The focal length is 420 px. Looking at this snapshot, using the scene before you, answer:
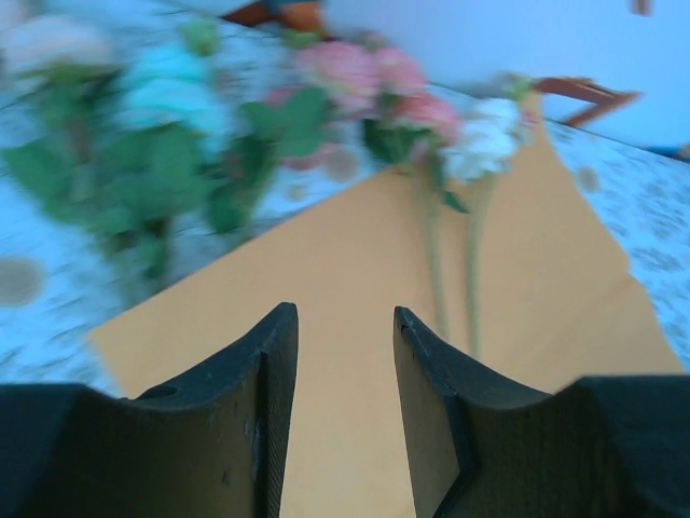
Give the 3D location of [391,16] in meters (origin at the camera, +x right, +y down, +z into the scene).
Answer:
(0.051, -0.244, 0.421)

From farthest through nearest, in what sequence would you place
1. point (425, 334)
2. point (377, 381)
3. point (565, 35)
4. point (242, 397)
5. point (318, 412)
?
point (565, 35) > point (377, 381) > point (318, 412) > point (425, 334) > point (242, 397)

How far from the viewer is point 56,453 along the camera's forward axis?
1.28 inches

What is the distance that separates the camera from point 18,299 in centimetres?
31.4

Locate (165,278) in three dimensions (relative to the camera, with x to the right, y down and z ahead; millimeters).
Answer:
(-147, 16, 353)

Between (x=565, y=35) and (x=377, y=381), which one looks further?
(x=565, y=35)

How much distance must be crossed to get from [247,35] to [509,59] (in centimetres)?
28.9

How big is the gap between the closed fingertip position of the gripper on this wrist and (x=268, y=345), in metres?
0.051

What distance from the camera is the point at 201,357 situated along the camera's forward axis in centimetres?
35.0

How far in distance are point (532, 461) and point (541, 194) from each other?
1.776ft

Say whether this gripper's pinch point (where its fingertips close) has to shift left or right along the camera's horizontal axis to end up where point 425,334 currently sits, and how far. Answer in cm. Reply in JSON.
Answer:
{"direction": "right", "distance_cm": 2.1}

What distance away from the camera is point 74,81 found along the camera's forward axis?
332 mm

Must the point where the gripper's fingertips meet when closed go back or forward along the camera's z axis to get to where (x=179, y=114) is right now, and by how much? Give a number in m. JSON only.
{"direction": "forward", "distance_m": 0.176}

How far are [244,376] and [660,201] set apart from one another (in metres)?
0.727

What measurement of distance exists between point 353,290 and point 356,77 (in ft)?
0.630

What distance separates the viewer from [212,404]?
0.064m

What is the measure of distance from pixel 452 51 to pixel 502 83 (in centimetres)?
8.9

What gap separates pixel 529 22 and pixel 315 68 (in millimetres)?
235

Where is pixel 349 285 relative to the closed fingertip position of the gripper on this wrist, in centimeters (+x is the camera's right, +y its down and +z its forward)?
(0.7, 0.6, 26.0)

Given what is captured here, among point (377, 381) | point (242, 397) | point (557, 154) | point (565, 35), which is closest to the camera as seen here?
point (242, 397)

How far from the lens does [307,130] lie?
362 mm

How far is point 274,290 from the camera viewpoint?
38.1 cm

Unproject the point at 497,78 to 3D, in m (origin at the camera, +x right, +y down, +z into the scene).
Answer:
(0.187, -0.216, 0.500)

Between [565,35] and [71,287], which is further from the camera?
[565,35]

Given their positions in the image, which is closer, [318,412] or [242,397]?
[242,397]

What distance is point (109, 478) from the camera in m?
0.040

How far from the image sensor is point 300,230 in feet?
1.316
